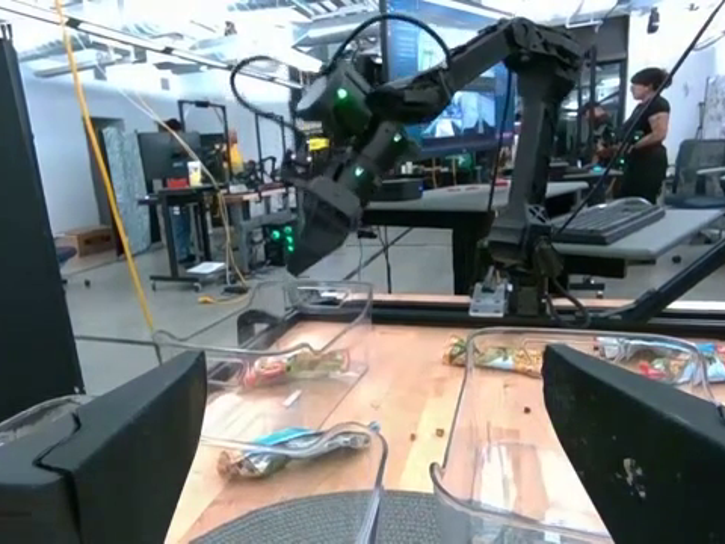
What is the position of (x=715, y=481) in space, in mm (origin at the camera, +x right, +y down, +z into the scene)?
(46, 28, 67)

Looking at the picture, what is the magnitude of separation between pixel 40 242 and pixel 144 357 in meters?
0.879

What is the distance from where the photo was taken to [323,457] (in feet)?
1.442

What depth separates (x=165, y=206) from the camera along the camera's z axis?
3617 mm

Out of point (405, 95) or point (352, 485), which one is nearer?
point (352, 485)

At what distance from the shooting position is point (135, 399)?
7.7cm

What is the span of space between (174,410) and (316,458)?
380mm

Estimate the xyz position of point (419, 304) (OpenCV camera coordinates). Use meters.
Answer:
(0.093, 0.055, 0.832)

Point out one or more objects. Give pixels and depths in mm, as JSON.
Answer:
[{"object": "reddish-green bar", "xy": [290, 367], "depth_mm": 577}]

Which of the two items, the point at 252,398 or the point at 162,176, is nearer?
the point at 252,398

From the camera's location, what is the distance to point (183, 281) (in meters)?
4.062

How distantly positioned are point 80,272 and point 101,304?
1247mm

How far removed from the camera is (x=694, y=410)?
0.076 metres

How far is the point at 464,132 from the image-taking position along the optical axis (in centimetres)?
143.1

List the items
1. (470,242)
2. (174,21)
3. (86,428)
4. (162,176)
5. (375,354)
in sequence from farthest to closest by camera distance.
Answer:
(174,21), (162,176), (470,242), (375,354), (86,428)

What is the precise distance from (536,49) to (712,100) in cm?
461.6

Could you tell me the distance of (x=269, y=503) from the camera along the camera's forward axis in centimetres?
38.1

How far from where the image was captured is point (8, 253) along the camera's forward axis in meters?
1.943
